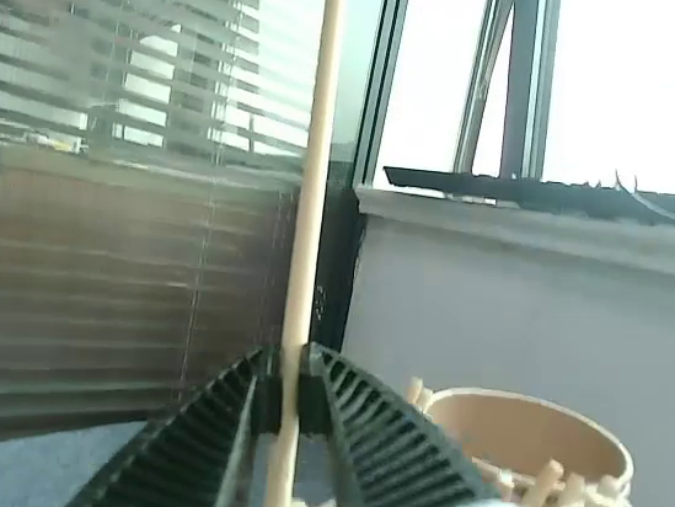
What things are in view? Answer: A gripper, a thin wooden stick, a round tan container, window blinds, a wall and a window are in view.
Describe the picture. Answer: A robot gripper holds a long, thin wooden stick upright in a room with windows and blinds, with a round container off to the right.
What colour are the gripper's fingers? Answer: Black or very dark
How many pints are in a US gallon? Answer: There are 8 pints in a US gallon.
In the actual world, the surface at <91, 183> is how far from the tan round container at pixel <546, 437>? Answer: Somewhere around 0.432 m.
